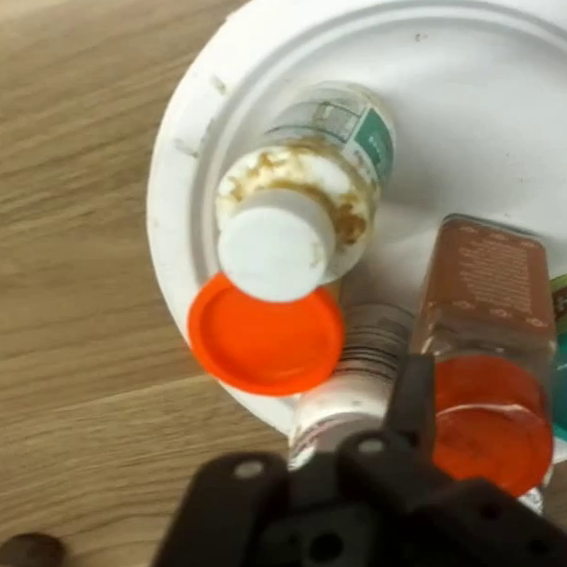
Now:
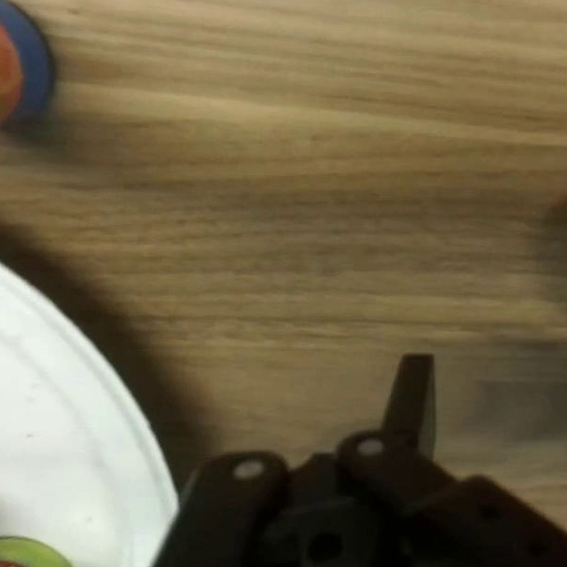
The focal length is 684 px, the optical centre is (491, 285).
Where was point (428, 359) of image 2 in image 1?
on the gripper
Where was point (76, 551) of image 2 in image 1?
out of view
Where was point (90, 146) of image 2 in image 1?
out of view
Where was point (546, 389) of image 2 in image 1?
out of view
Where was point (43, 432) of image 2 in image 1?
out of view
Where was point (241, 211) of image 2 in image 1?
out of view
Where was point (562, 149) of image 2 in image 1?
out of view
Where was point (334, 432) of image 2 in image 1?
out of view
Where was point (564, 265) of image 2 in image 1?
out of view
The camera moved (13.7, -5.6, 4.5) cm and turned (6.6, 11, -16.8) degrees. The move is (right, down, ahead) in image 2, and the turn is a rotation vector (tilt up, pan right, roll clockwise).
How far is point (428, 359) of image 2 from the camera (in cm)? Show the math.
In image 1: it moves with the camera, so can't triangulate
Depth by eye ≈ 14.7 cm
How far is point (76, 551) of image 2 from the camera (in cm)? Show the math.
In image 1: out of view, so can't triangulate
Depth by eye ≈ 23.6 cm
